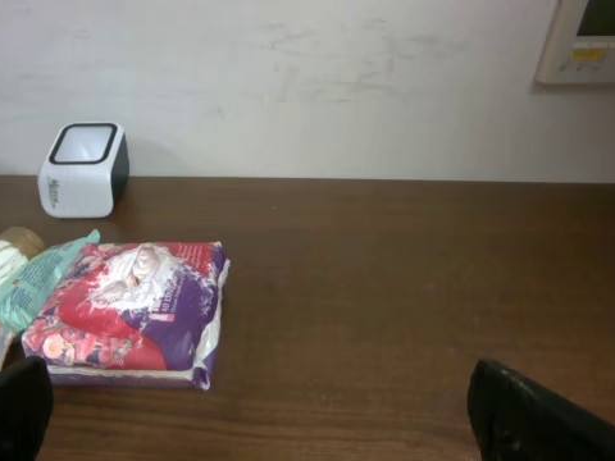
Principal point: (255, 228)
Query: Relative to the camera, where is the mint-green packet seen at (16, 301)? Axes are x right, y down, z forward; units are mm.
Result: (-177, 54, 305)
